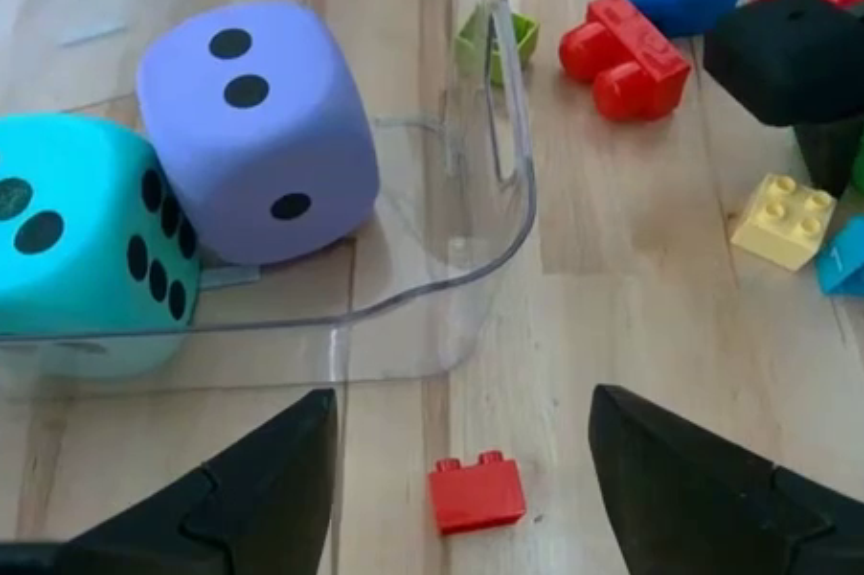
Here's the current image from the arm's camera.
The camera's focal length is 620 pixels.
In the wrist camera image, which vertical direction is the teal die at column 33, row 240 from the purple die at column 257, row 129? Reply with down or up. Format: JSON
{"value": "down"}
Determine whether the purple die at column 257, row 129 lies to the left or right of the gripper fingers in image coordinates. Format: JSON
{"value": "left"}
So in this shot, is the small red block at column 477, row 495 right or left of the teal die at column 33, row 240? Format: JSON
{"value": "right"}
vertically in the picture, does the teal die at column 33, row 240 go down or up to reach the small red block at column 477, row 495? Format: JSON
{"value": "down"}
